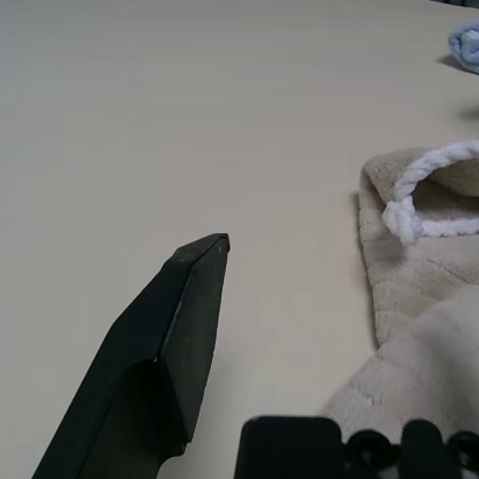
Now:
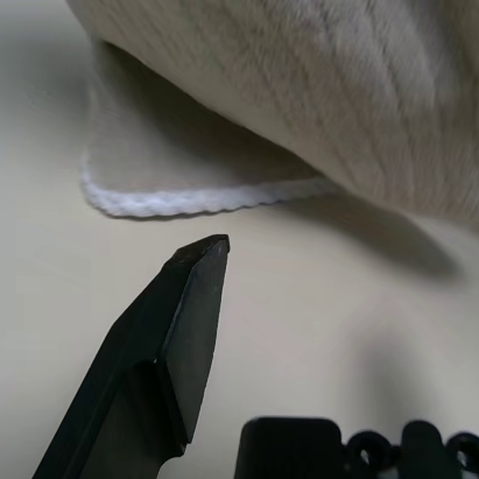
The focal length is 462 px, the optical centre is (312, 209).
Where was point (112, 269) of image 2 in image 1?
[323, 217]
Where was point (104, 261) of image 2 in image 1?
[316, 214]
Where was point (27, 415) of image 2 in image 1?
[319, 280]
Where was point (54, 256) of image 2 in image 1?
[288, 215]
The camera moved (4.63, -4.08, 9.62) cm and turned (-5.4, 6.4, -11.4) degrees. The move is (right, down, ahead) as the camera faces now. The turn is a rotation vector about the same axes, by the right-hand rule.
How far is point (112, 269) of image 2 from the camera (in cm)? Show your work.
Same point in image 1: (323, 217)
Lens distortion: small
Corrected for the turn = (323, 217) rotated by (5.4, -6.4, 11.4) degrees = (274, 170)
Shift in x = 274 - 112 = 162 px
Pixels from centre = 274 - 312 = -38 px
Depth = (focal length · move right - pixels from centre · move ahead) / shift = (462 · 4.63 - (-38) · 9.62) / 162 = (2139.06 - (-365.56)) / 162 = 2504.62 / 162 = 15.5 cm
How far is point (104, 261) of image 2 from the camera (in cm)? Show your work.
Same point in image 1: (316, 214)
Lens distortion: small
Corrected for the turn = (316, 214) rotated by (5.4, -6.4, 11.4) degrees = (268, 166)
Shift in x = 268 - 104 = 164 px
Pixels from centre = 268 - 312 = -44 px
Depth = (focal length · move right - pixels from centre · move ahead) / shift = (462 · 4.63 - (-44) · 9.62) / 164 = (2139.06 - (-423.28)) / 164 = 2562.34 / 164 = 15.6 cm
